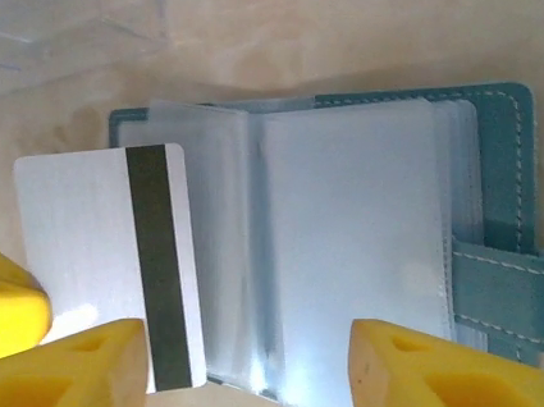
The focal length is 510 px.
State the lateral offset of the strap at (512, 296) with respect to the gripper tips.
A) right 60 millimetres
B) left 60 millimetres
A) right 60 millimetres
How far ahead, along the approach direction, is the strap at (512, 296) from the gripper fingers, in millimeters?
20 millimetres
